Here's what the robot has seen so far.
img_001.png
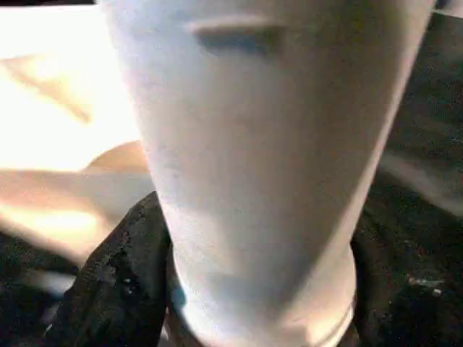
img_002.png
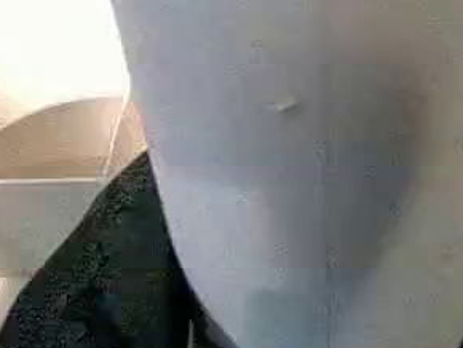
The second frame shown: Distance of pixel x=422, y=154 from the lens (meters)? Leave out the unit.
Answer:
0.057
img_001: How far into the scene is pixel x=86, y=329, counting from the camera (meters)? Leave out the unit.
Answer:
0.057
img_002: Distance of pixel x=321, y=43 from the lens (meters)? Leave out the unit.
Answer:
0.050
